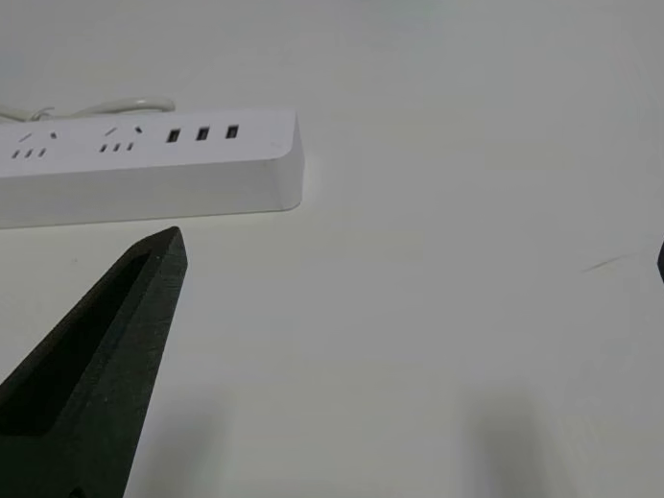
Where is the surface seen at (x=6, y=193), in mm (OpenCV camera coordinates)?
(-150, -25, 296)

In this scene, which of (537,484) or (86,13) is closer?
(537,484)

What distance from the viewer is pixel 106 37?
0.475 metres

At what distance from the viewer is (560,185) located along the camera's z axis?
29.4cm

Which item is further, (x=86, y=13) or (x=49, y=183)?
(x=86, y=13)

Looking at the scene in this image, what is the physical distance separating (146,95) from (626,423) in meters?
0.333

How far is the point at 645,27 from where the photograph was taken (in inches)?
16.22

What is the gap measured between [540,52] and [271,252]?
9.33 inches

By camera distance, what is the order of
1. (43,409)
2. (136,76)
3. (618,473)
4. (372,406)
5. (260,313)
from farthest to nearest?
(136,76), (260,313), (372,406), (618,473), (43,409)

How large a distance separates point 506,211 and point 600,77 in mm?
144

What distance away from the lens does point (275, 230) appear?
290 mm

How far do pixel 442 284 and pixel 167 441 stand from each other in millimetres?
121

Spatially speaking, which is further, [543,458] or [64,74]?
[64,74]

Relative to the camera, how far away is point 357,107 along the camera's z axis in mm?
365

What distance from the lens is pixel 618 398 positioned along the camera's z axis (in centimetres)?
20.5

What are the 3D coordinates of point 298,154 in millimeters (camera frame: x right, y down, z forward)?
(-16, -45, 304)

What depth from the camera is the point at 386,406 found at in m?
0.213

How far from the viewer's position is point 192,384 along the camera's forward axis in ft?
0.750

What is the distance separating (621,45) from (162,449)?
0.364 m

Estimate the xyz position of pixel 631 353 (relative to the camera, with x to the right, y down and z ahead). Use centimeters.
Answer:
(10.8, 3.8, 21.7)

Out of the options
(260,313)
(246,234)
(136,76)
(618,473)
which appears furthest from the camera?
(136,76)

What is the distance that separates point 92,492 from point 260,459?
129mm

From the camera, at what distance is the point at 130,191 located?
0.295m
